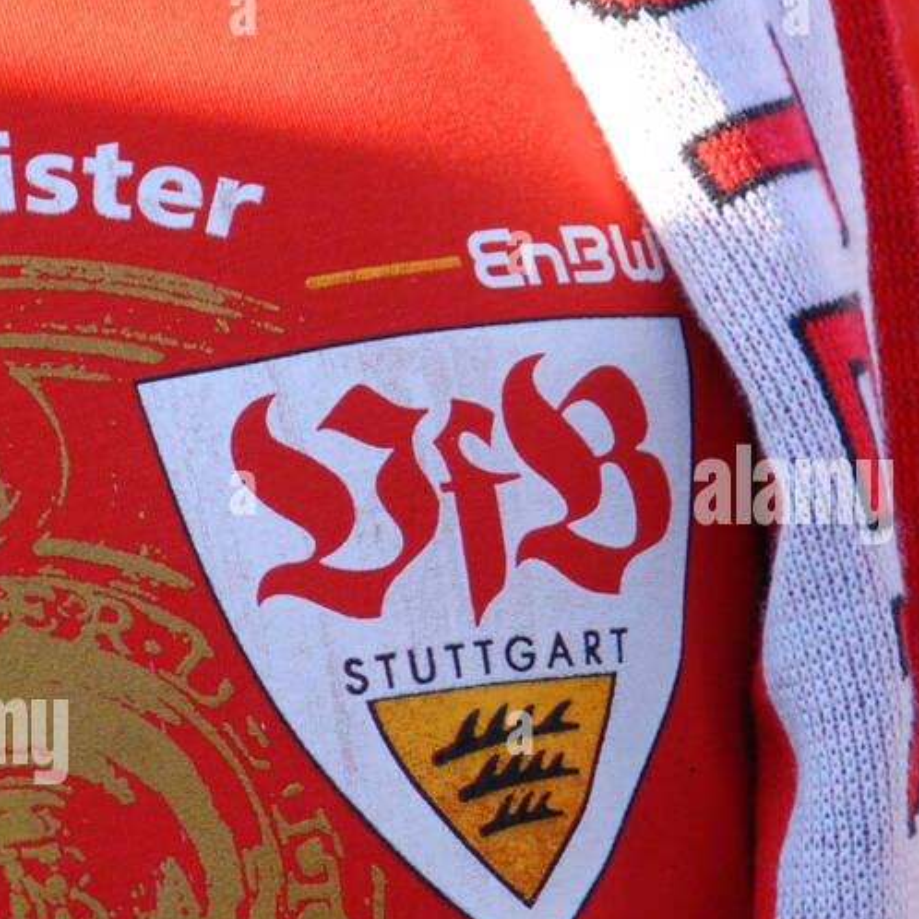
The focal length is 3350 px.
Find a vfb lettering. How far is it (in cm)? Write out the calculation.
Pixel: (464, 484)
Opposite edges: (262, 502), (661, 464)
Apparent size = √((661 − 262)² + (502 − 464)²) = 401 px
Physical size ≈ 9.4 cm
Distance from the camera = focal length × physical size / apparent size = 3350 × 9.4 / 401 = 78.5 cm
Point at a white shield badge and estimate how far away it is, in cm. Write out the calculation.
Pixel: (458, 582)
Opposite edges: (373, 342), (574, 918)
Apparent size = √((574 − 373)² + (918 − 342)²) = 610 px
Physical size ≈ 14.3 cm
Distance from the camera = focal length × physical size / apparent size = 3350 × 14.3 / 610 = 78.5 cm
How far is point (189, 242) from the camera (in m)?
0.782
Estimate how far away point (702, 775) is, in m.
0.805
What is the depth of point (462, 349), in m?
0.783
